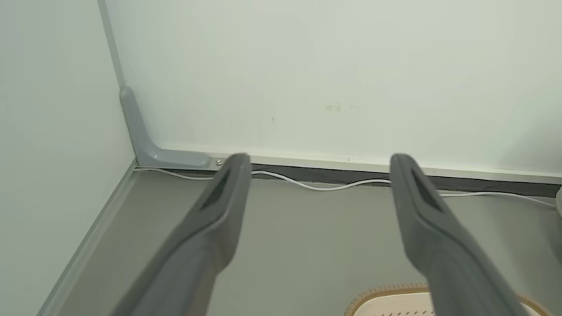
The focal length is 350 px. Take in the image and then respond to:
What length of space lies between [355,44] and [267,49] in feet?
0.515

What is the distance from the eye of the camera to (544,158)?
2.368 ft

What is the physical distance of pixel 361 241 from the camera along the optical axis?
661 millimetres

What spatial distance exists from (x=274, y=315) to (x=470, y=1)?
59.6 cm

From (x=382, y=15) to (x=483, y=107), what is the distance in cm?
28.6

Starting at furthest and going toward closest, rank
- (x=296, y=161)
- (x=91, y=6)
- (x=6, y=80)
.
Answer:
1. (x=296, y=161)
2. (x=91, y=6)
3. (x=6, y=80)

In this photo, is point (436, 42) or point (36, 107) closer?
point (36, 107)

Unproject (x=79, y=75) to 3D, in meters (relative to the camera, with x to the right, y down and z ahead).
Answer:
(-0.294, -0.121, 0.524)

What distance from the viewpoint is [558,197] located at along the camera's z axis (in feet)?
2.004

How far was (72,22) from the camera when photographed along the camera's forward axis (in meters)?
0.498

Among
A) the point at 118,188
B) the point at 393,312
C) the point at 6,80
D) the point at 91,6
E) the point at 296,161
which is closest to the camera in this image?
the point at 6,80

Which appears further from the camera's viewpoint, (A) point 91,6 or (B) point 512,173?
(B) point 512,173

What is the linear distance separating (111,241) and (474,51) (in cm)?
73.5

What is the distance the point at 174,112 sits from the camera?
2.314ft

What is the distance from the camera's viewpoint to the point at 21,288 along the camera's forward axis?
17.37 inches

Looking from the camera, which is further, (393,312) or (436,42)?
(436,42)

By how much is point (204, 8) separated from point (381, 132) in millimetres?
410

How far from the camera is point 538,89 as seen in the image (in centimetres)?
62.6

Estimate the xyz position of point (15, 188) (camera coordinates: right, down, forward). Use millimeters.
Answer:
(-309, 36, 422)

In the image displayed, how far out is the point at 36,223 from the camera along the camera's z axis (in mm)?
463

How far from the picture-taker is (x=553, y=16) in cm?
54.0

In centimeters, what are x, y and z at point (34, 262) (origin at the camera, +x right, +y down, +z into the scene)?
(-31.4, 13.4, 46.3)

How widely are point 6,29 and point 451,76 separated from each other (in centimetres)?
66.2
